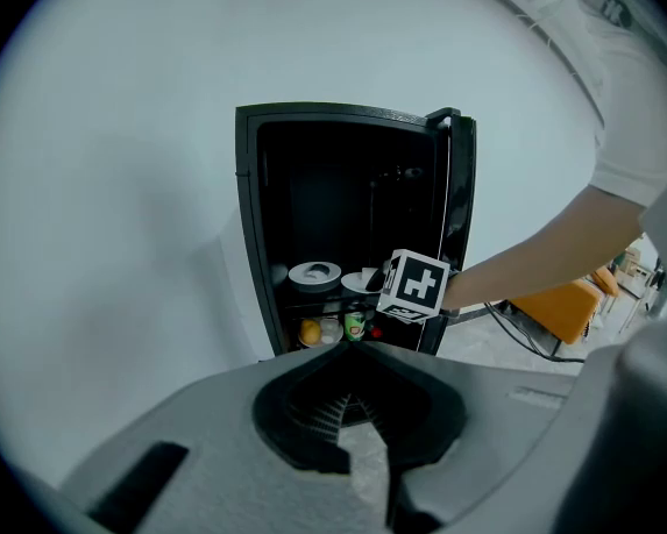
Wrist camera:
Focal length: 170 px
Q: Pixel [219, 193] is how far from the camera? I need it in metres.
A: The camera is 0.545 m from pixel [219, 193].
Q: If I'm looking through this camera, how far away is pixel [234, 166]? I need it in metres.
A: 0.526 m, roughly.
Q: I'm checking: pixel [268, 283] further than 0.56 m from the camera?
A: Nope
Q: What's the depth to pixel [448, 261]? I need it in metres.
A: Somewhere near 0.308 m.
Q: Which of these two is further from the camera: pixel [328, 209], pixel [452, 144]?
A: That's pixel [328, 209].
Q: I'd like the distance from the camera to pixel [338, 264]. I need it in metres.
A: It's roughly 0.618 m from the lens.
